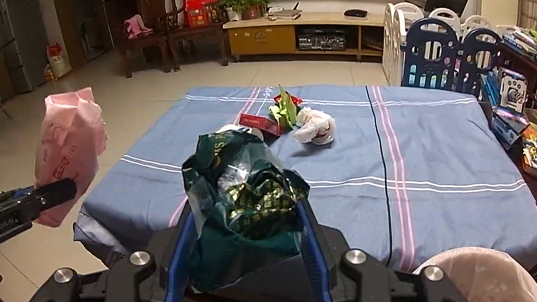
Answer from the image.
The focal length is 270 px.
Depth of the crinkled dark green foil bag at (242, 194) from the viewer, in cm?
From where the picture was taken, the crinkled dark green foil bag at (242, 194) is about 10.7 centimetres away.

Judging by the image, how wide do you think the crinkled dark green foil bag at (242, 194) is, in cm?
To grasp the crinkled dark green foil bag at (242, 194), the gripper must open about 4.3 centimetres.

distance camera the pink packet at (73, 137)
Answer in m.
The pink packet at (73, 137) has a depth from the camera of 0.162 metres.

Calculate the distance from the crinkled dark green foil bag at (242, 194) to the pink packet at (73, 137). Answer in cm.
The pink packet at (73, 137) lies at a distance from the crinkled dark green foil bag at (242, 194) of about 13.6 centimetres.

